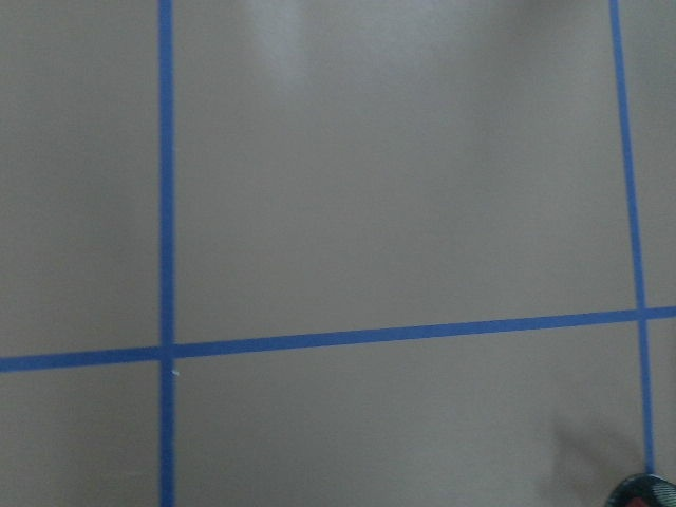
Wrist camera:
does point (235, 457) sit further than 570 millimeters away from the lens
True or false?
false
does point (270, 427) sit further than 200 millimeters away from the lens
True or false?
true
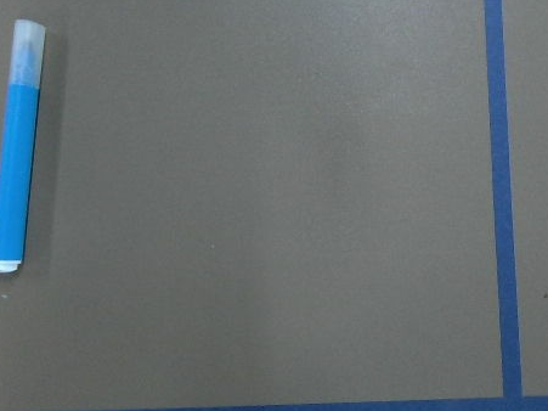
does point (265, 189) sit further than 200 millimeters away from the lens
True or false?
true
does point (113, 176) sit further than 400 millimeters away from the lens
True or false?
false
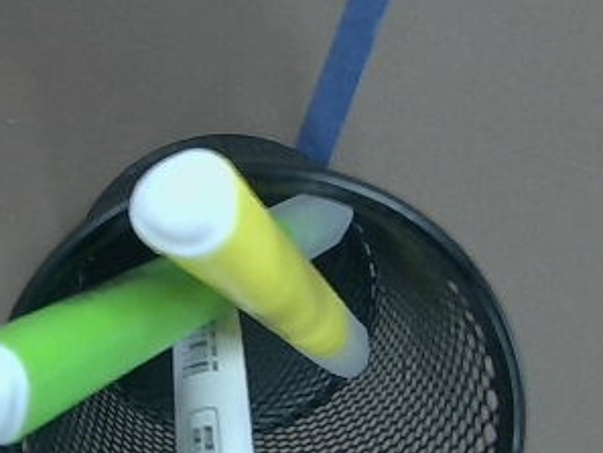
does point (230, 338) sit further than 400 millimeters away from the lens
True or false?
false
does point (506, 70) sit further than 400 millimeters away from the lens
True or false?
false
